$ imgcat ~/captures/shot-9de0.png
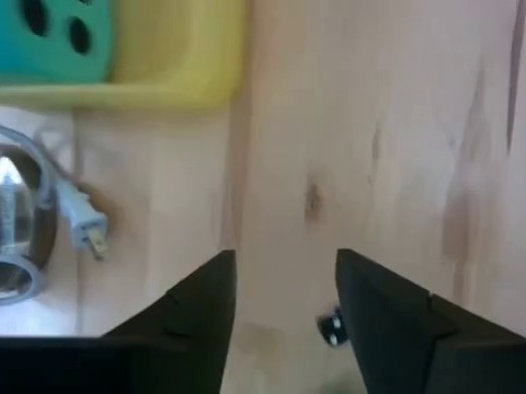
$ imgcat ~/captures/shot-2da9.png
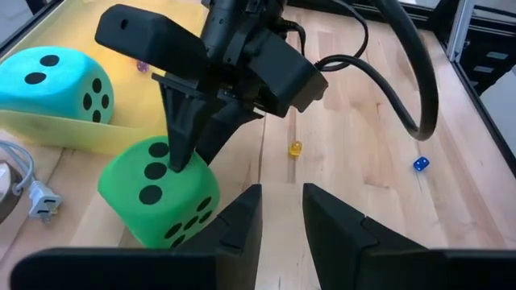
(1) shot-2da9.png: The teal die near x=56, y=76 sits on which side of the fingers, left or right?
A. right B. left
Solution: B
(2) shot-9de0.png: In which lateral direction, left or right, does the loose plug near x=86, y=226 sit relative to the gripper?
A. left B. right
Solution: A
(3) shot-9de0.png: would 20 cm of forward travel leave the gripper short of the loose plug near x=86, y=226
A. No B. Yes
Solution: A
